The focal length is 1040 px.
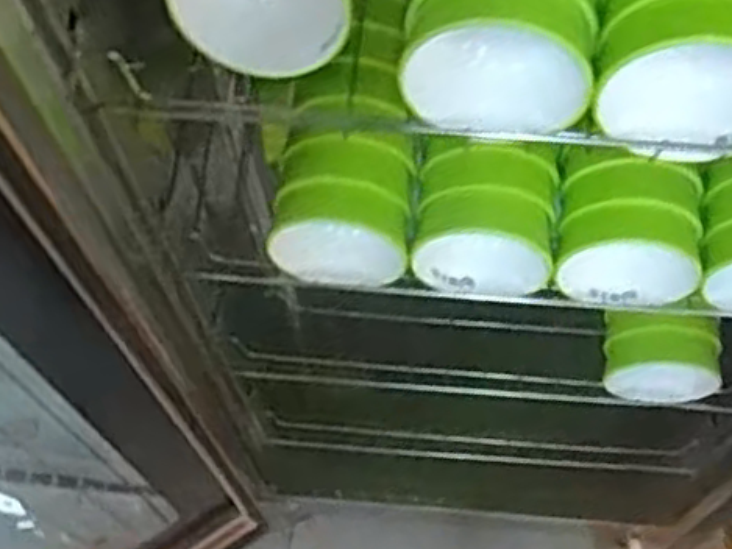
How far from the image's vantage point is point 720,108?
652 millimetres

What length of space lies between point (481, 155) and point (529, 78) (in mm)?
166

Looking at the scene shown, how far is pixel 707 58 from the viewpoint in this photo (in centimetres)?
64.1

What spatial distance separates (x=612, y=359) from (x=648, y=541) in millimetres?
531

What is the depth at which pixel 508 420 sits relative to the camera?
1278 mm

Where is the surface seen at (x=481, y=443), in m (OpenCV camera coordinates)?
(0.147, 0.216, 1.298)

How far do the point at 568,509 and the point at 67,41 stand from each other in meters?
1.050

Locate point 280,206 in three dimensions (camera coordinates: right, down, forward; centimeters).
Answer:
(-6.5, -5.0, 81.1)

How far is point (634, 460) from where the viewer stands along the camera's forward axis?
1.254 meters

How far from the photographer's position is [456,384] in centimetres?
107.5

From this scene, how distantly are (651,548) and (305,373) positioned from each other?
2.096 feet

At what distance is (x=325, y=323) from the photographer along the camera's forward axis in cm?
133.4

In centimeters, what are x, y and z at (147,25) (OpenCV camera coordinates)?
(-22.9, -25.6, 114.2)

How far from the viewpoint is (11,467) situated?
127.9cm

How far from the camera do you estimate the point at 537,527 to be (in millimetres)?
1479

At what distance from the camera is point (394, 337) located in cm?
132.4

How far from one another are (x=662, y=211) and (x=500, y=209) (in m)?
0.129

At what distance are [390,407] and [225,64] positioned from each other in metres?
0.684
